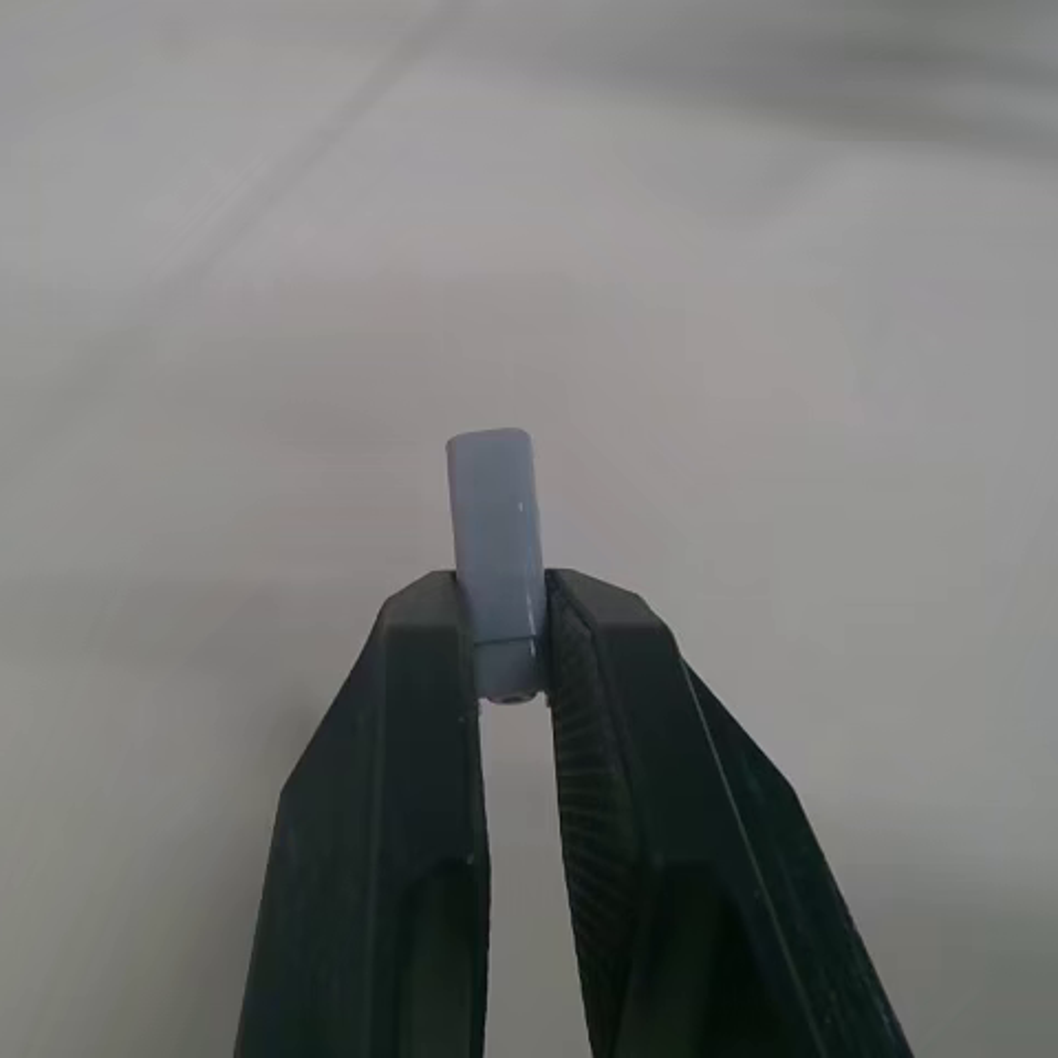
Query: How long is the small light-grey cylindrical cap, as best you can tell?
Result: About 3.0 centimetres.
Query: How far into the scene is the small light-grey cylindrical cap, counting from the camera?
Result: About 9.4 centimetres.
